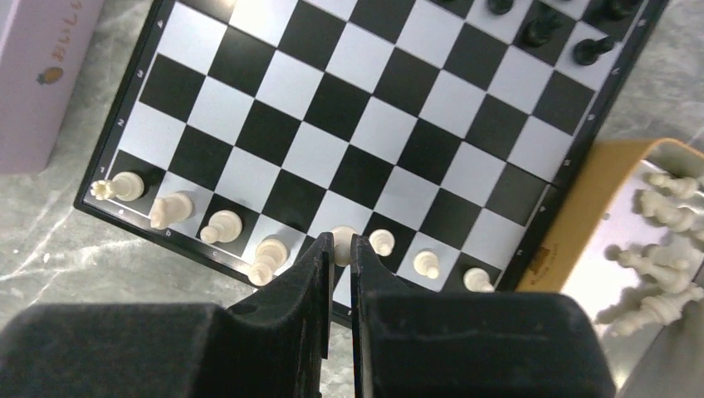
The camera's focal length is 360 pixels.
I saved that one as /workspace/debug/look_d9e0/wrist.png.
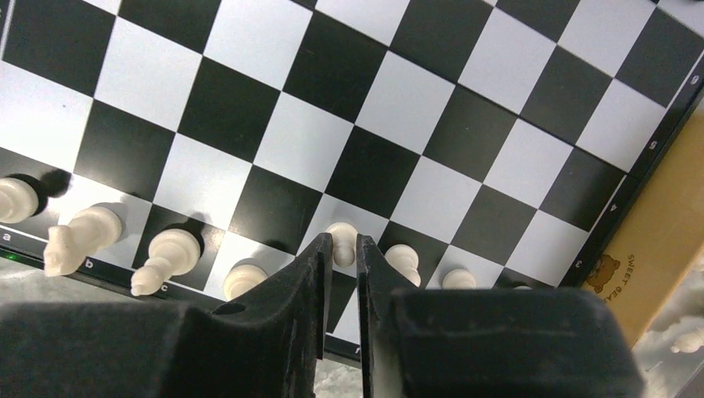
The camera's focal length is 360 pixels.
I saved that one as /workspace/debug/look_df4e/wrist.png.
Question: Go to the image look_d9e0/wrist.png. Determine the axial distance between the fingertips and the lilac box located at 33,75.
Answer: approximately 9.8 centimetres

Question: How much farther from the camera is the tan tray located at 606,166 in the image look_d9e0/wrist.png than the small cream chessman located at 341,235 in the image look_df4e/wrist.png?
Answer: 5.7 centimetres

